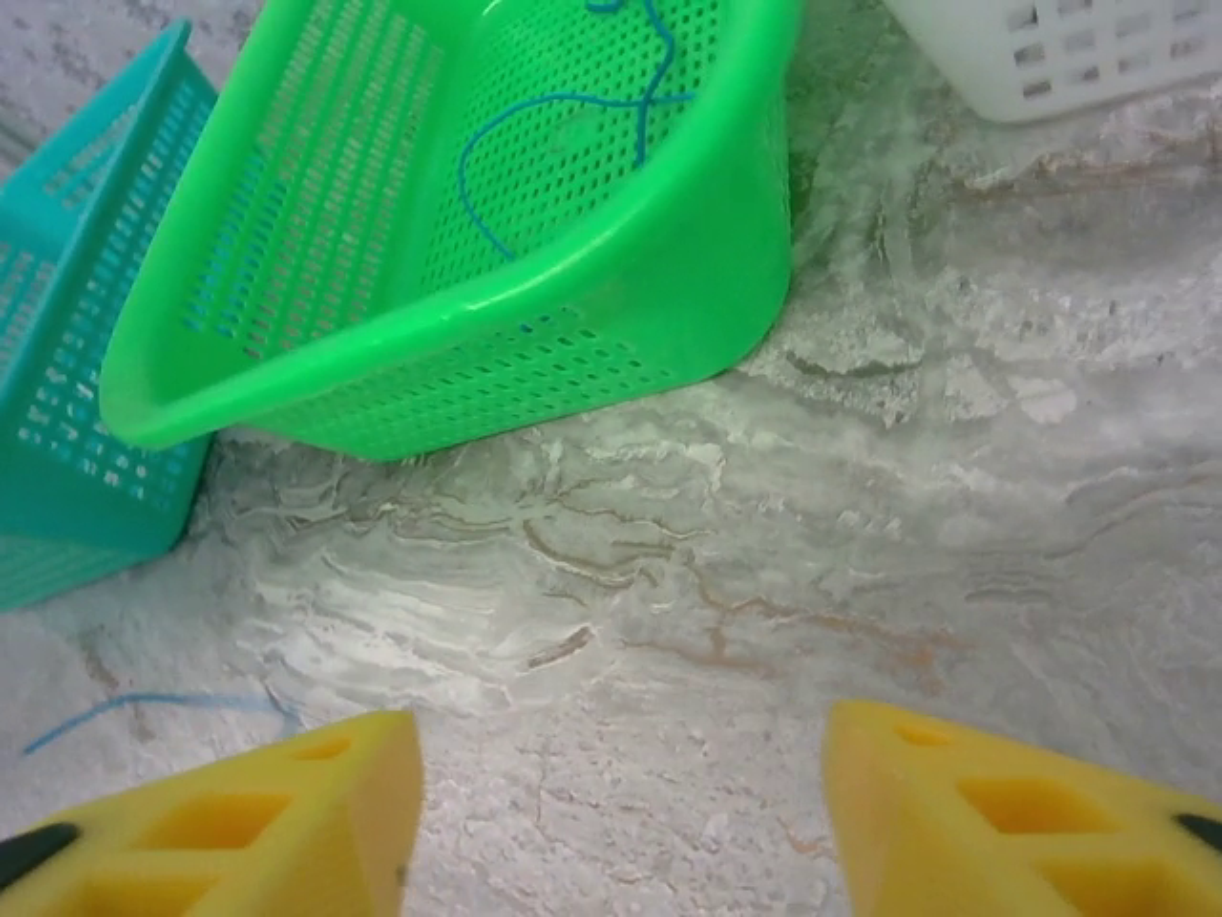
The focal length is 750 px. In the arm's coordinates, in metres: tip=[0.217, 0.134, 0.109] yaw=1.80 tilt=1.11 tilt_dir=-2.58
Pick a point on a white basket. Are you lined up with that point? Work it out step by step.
White basket: pixel (1024, 58)
Spot straight below the gripper: (869, 817)
Offset right in the picture ≈ 0.083 m
Offset up in the picture ≈ 0.158 m
Picture right, in the arm's axes = (cos(yaw), sin(yaw)) = (cos(1.80), sin(1.80)) = (-0.227, 0.974)
Picture up, in the arm's axes = (-sin(yaw), cos(yaw)) = (-0.974, -0.227)
Move = offset right · picture right + offset up · picture up = 0.083 · (-0.227, 0.974) + 0.158 · (-0.974, -0.227) = (-0.173, 0.045) m
Target = tip + move = (0.217, 0.134) + (-0.173, 0.045) = (0.044, 0.179) m
Distance to move = √((-0.173)² + 0.045²) = 0.179 m
Lined up (within 0.02 m)? 0.179 ≥ 0.02, so no
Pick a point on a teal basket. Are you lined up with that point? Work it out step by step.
Teal basket: pixel (90, 505)
Spot straight below the gripper: (869, 817)
Offset right in the picture ≈ -0.310 m
Offset up in the picture ≈ 0.147 m
Picture right, in the arm's axes = (cos(yaw), sin(yaw)) = (cos(1.80), sin(1.80)) = (-0.227, 0.974)
Picture up, in the arm's axes = (-sin(yaw), cos(yaw)) = (-0.974, -0.227)
Move = offset right · picture right + offset up · picture up = -0.310 · (-0.227, 0.974) + 0.147 · (-0.974, -0.227) = (-0.073, -0.335) m
Target = tip + move = (0.217, 0.134) + (-0.073, -0.335) = (0.144, -0.201) m
Distance to move = √((-0.073)² + (-0.335)²) = 0.343 m
Lined up (within 0.02 m)? 0.343 ≥ 0.02, so no
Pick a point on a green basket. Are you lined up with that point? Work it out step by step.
Green basket: pixel (325, 300)
Spot straight below the gripper: (869, 817)
Offset right in the picture ≈ -0.187 m
Offset up in the picture ≈ 0.221 m
Picture right, in the arm's axes = (cos(yaw), sin(yaw)) = (cos(1.80), sin(1.80)) = (-0.227, 0.974)
Picture up, in the arm's axes = (-sin(yaw), cos(yaw)) = (-0.974, -0.227)
Move = offset right · picture right + offset up · picture up = -0.187 · (-0.227, 0.974) + 0.221 · (-0.974, -0.227) = (-0.173, -0.232) m
Target = tip + move = (0.217, 0.134) + (-0.173, -0.232) = (0.044, -0.098) m
Distance to move = √((-0.173)² + (-0.232)²) = 0.289 m
Lined up (within 0.02 m)? 0.289 ≥ 0.02, so no
